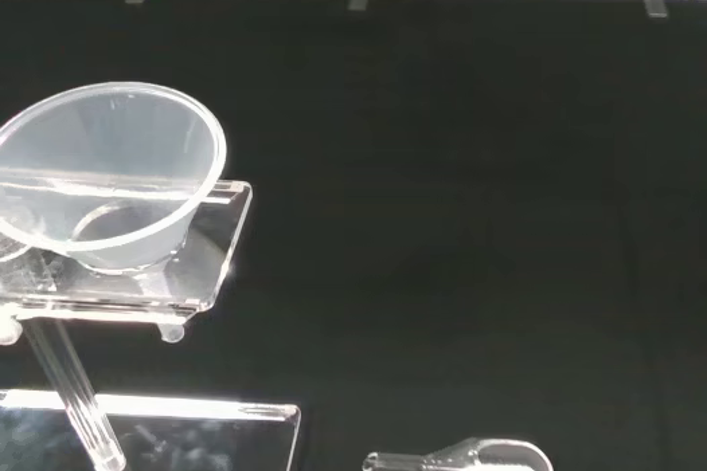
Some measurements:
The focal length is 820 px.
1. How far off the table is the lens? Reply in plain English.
The lens's height over the table is 411 mm.
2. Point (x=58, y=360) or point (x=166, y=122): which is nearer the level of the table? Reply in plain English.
Of point (x=58, y=360) and point (x=166, y=122), point (x=58, y=360) is lower.
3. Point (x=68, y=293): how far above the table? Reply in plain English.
Point (x=68, y=293) is 181 mm above the table.
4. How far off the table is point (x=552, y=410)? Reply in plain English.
Measured up from the table, point (x=552, y=410) is at 0 mm.
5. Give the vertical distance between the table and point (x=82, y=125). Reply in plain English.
Point (x=82, y=125) is 216 mm above the table.
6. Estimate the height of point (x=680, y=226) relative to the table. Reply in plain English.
Measured up from the table, point (x=680, y=226) is at 0 mm.
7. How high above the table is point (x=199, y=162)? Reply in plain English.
Measured up from the table, point (x=199, y=162) is at 211 mm.
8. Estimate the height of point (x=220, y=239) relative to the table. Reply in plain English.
Point (x=220, y=239) is 184 mm above the table.
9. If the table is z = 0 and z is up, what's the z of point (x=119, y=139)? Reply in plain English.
Point (x=119, y=139) is 209 mm above the table.
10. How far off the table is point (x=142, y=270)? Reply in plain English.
Point (x=142, y=270) is 183 mm above the table.
